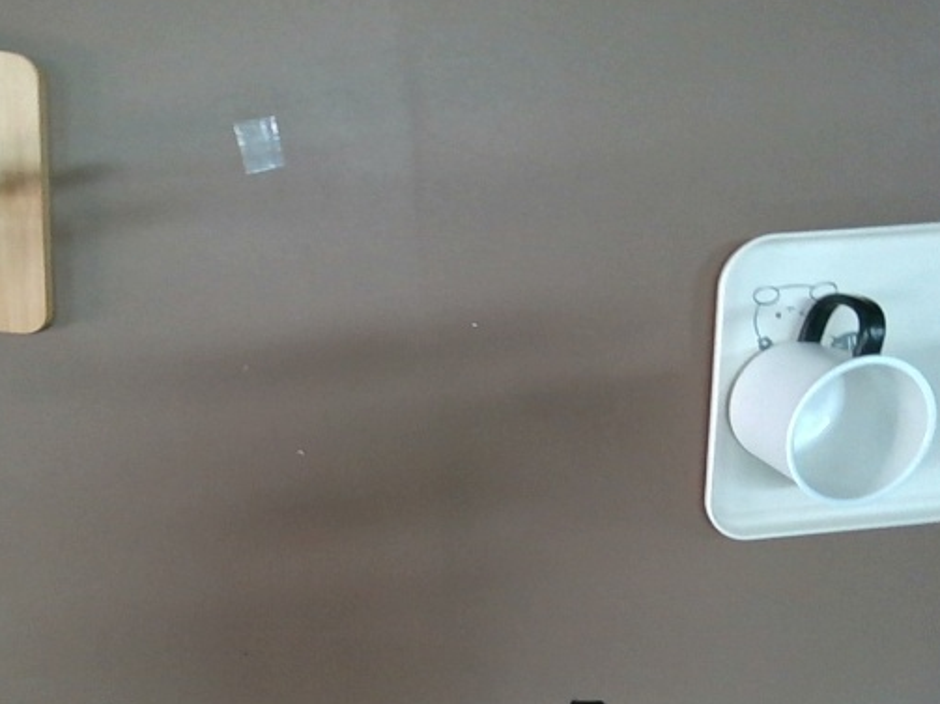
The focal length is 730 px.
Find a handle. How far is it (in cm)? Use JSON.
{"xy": [871, 322], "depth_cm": 43.1}
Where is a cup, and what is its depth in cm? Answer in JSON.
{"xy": [841, 421], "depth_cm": 51.9}
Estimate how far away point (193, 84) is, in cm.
42.5
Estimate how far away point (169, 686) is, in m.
0.542
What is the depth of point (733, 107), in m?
0.452
